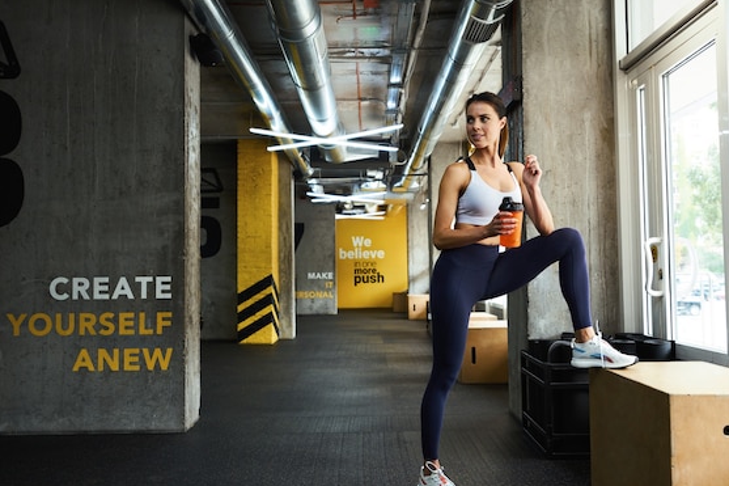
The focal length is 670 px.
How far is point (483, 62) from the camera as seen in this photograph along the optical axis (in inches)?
281

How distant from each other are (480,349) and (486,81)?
365cm

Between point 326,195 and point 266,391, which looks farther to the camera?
point 326,195

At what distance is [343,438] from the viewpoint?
12.6 ft

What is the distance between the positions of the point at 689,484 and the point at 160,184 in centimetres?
336

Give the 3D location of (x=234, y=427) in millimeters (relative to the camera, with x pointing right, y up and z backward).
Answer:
(-807, -1150, -4183)

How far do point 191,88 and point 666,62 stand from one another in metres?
2.88

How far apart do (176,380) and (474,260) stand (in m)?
2.40

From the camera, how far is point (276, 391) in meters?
5.55

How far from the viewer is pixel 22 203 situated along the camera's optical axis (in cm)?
415

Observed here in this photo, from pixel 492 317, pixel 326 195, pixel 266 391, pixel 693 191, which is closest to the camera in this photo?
pixel 693 191

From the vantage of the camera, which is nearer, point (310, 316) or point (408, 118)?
point (408, 118)

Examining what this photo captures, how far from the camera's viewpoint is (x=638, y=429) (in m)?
2.10

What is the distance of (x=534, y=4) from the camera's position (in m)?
4.04

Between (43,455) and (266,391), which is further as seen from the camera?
(266,391)

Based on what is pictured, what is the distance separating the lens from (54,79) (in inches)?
165

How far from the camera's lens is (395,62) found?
6.13 m

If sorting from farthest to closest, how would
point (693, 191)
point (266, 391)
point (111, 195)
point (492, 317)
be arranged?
point (492, 317) > point (266, 391) > point (111, 195) > point (693, 191)

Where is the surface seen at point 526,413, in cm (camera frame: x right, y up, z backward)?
(93, -97, -383)

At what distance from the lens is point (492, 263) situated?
2.48 m

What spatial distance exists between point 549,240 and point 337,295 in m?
16.4

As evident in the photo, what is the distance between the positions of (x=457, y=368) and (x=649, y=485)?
0.77 metres

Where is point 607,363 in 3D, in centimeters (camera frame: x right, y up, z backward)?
(85, -42, -234)
